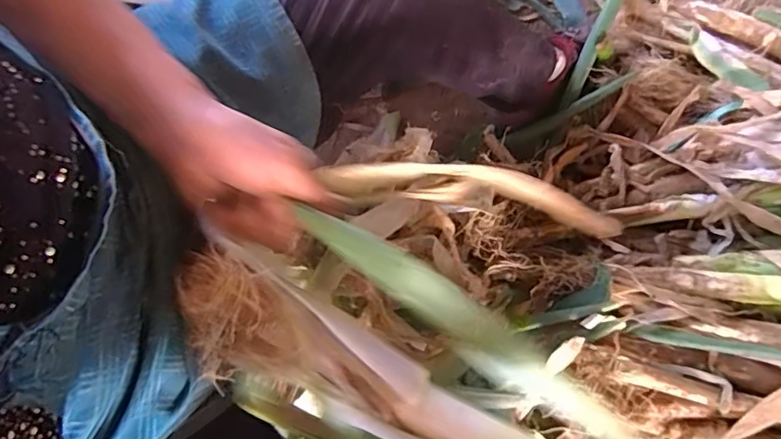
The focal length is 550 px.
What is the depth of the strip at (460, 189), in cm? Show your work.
Opposite edges: (315, 177), (612, 217)
Actual span ~ 22.6 cm
Apparent span = sqrt((612 - 315)**2 + (217 - 177)**2) = 300 px
Depth = focal length * actual span / apparent span = 550 * 22.6 / 300 = 41.4 cm
